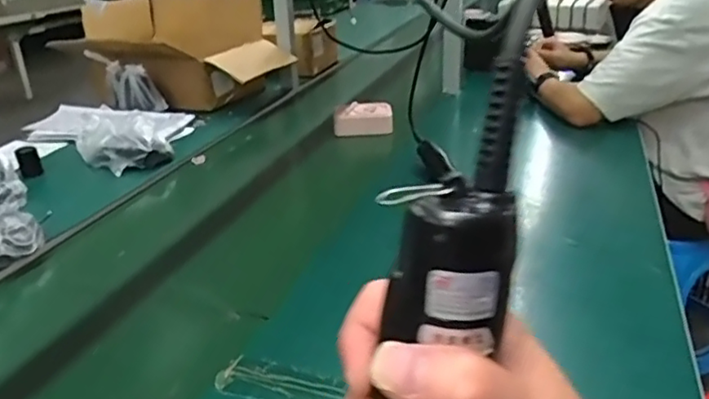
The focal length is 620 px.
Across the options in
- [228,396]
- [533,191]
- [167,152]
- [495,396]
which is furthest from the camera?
[167,152]

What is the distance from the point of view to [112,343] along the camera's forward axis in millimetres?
718

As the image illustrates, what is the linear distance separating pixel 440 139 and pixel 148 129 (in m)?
0.817

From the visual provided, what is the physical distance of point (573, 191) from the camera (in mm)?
1058

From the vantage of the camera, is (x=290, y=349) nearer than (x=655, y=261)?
Yes

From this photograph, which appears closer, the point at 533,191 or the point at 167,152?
the point at 533,191

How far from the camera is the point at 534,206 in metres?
0.959

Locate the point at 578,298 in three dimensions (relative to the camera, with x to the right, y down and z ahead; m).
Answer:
(0.262, 0.115, 0.732)

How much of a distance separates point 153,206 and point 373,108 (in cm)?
50.7

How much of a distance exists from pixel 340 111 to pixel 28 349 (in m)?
0.741

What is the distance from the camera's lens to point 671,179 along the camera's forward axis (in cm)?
133.6

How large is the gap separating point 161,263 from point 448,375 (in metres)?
0.664

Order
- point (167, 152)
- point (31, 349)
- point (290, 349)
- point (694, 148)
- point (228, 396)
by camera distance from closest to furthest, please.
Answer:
point (228, 396)
point (290, 349)
point (31, 349)
point (167, 152)
point (694, 148)

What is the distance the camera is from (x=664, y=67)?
3.984 ft

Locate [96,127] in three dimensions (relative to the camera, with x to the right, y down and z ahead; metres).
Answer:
(-0.504, -0.140, 1.203)

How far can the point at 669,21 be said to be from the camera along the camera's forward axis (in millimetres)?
1187

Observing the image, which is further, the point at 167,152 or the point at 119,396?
the point at 167,152

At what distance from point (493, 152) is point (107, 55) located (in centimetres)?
146.9

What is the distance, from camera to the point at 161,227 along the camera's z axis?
3.986ft

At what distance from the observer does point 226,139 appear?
4.113 feet

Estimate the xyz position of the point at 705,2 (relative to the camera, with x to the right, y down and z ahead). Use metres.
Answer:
(0.671, -0.376, 1.204)

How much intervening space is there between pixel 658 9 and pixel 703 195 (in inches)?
16.24

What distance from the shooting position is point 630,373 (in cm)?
64.1
